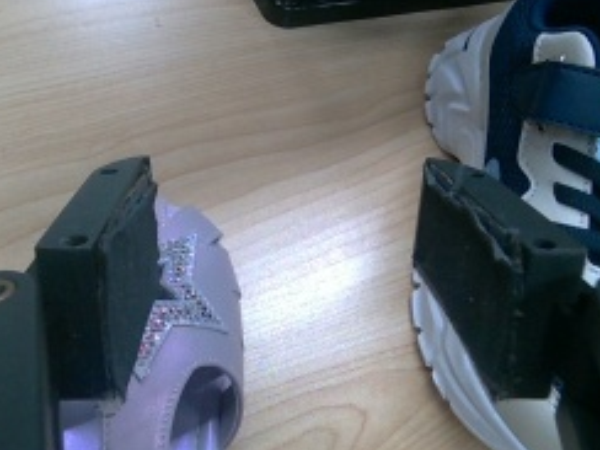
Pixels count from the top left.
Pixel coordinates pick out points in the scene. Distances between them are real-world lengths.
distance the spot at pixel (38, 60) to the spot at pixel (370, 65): 169mm
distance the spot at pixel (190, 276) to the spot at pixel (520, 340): 97mm
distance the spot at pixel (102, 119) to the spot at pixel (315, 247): 110mm
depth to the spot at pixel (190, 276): 155mm
